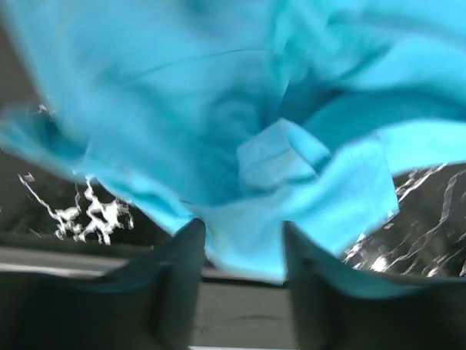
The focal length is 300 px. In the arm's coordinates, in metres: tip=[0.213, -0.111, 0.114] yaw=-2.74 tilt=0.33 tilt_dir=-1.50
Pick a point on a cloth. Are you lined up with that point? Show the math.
Cloth: pixel (247, 115)
Where the gripper would land: (234, 169)
Error right in the picture ≈ 0.010 m
Error up in the picture ≈ 0.028 m
Picture right, in the arm's axes = (cos(yaw), sin(yaw)) = (cos(-2.74), sin(-2.74)) = (-0.920, -0.391)
Picture up, in the arm's axes = (-sin(yaw), cos(yaw)) = (0.391, -0.920)
Move = error right × picture right + error up × picture up = 0.010 × (-0.920, -0.391) + 0.028 × (0.391, -0.920) = (0.002, -0.030) m
Target = tip + move = (0.213, -0.111) + (0.002, -0.030) = (0.215, -0.141) m
Length of the move = √(0.002² + (-0.030)²) = 0.030 m
Lined up (within 0.02 m)? 0.030 ≥ 0.02, so no
